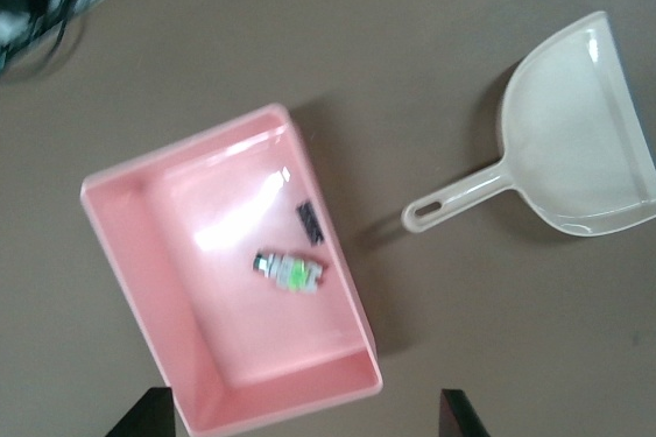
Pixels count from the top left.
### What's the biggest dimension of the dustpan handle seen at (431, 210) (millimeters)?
127

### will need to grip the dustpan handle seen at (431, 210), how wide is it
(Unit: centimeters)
3.4

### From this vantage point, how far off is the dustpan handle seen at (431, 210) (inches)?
21.7

